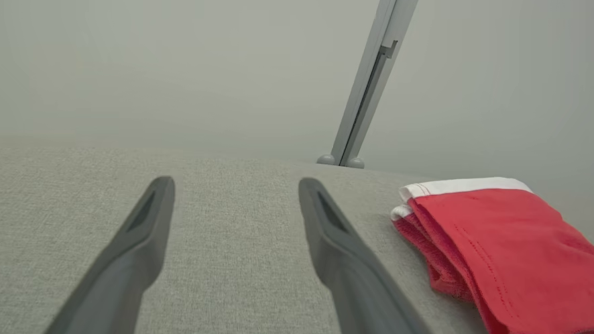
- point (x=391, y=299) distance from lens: 2.7 inches
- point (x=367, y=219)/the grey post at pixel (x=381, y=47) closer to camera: point (x=367, y=219)
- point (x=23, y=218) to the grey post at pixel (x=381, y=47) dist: 25.7 inches
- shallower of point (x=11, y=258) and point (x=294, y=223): point (x=11, y=258)
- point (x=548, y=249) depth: 10.5 inches
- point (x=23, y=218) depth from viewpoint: 9.4 inches
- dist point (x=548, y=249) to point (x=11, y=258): 15.5 inches
